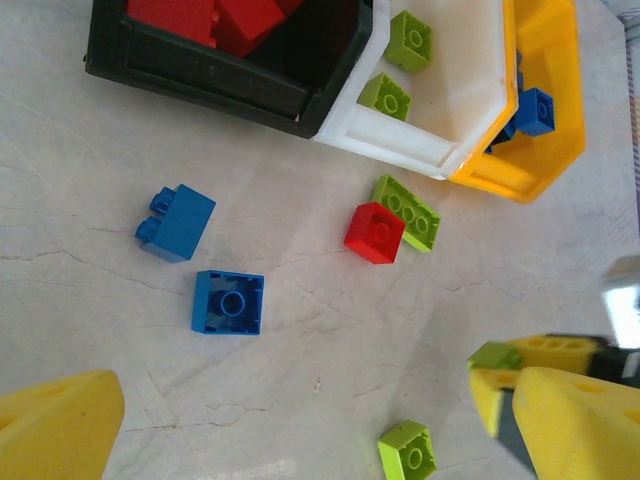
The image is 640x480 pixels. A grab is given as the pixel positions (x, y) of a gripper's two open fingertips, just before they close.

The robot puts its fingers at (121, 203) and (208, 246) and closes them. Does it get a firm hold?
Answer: Yes

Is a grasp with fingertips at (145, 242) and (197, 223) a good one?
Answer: No

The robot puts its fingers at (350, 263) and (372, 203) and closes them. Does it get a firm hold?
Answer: Yes

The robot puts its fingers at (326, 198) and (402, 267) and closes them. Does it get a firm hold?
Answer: Yes

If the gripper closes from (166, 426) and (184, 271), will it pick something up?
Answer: No

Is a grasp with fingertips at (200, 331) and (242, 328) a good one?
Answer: No

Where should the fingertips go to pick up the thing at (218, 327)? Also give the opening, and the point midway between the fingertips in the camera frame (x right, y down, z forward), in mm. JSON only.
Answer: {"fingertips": [[173, 300], [267, 303]], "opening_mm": 54, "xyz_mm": [-50, 34, 216]}

